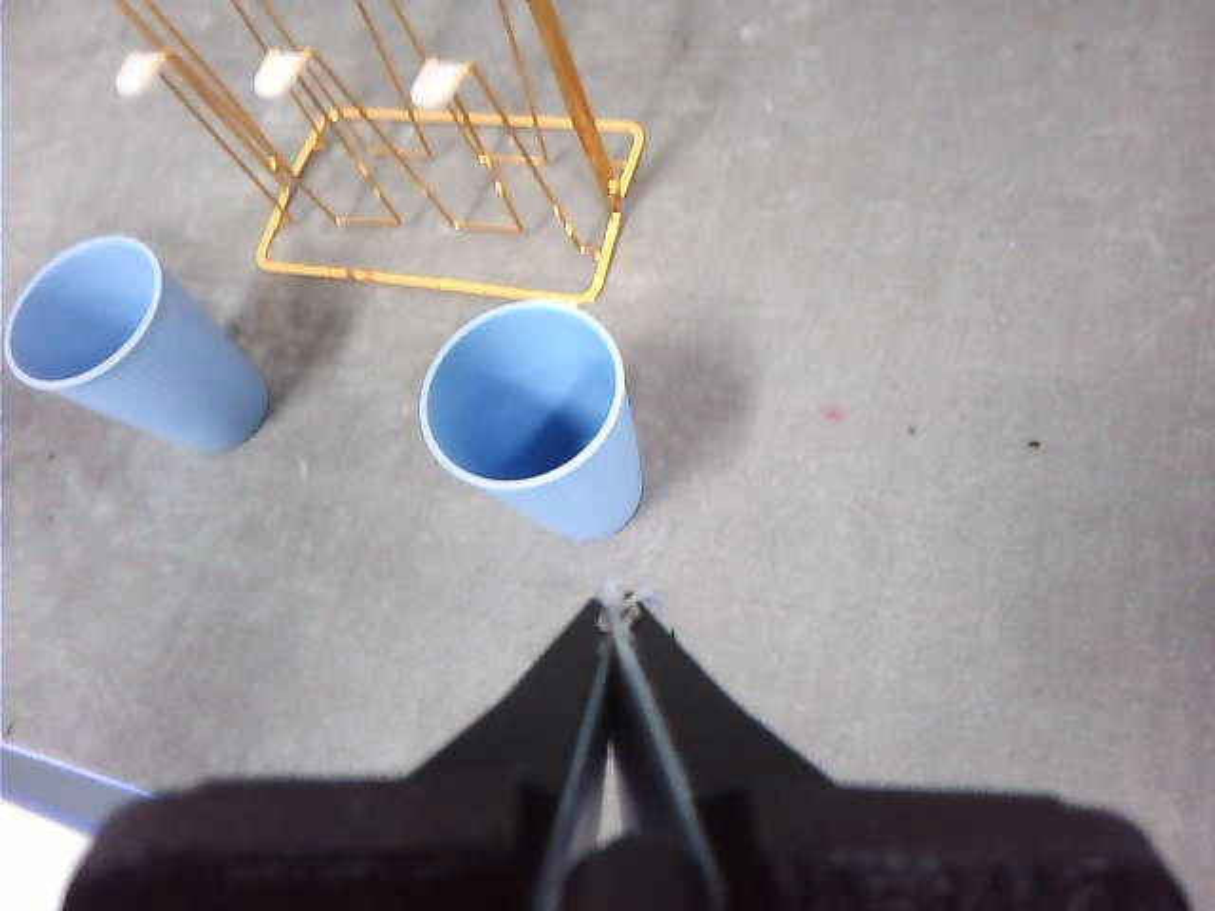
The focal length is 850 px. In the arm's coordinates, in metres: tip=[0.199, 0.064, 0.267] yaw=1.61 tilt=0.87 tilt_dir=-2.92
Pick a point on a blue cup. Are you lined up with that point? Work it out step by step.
Blue cup: pixel (107, 333)
Spot straight below the gripper: (739, 796)
Error right in the image ≈ -0.314 m
Error up in the image ≈ 0.222 m
Image right, in the arm's axes = (cos(yaw), sin(yaw)) = (cos(1.61), sin(1.61)) = (-0.039, 0.999)
Image up, in the arm's axes = (-sin(yaw), cos(yaw)) = (-0.999, -0.039)
Move = error right · image right + error up · image up = -0.314 · (-0.039, 0.999) + 0.222 · (-0.999, -0.039) = (-0.210, -0.322) m
Goal = tip + move = (0.199, 0.064) + (-0.210, -0.322) = (-0.011, -0.258) m
Length of the move = √((-0.210)² + (-0.322)²) = 0.384 m
Lined up (within 0.02 m)? 0.384 ≥ 0.02, so no
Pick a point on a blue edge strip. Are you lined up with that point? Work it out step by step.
Blue edge strip: pixel (27, 773)
Spot straight below the gripper: (739, 796)
Error right in the image ≈ -0.356 m
Error up in the image ≈ 0.013 m
Image right, in the arm's axes = (cos(yaw), sin(yaw)) = (cos(1.61), sin(1.61)) = (-0.039, 0.999)
Image up, in the arm's axes = (-sin(yaw), cos(yaw)) = (-0.999, -0.039)
Move = error right · image right + error up · image up = -0.356 · (-0.039, 0.999) + 0.013 · (-0.999, -0.039) = (0.001, -0.356) m
Goal = tip + move = (0.199, 0.064) + (0.001, -0.356) = (0.200, -0.292) m
Length of the move = √(0.001² + (-0.356)²) = 0.356 m
Lined up (within 0.02 m)? 0.356 ≥ 0.02, so no
